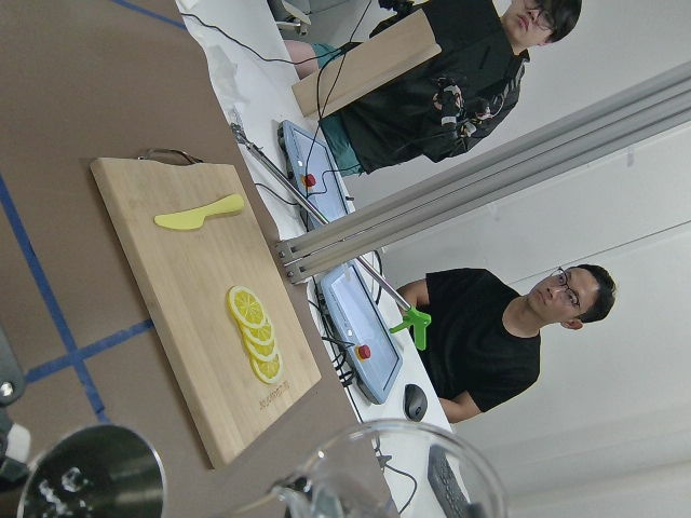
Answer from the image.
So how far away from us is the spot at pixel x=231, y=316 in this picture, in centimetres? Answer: roughly 58.2 cm
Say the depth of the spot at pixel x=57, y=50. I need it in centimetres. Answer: roughly 52.2 cm
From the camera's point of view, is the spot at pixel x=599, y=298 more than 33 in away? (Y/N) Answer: Y
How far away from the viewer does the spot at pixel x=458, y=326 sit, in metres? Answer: roughly 1.734 m
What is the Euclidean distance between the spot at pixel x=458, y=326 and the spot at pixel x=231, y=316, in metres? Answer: roughly 1.275 m
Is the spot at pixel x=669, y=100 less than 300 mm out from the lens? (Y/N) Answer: N
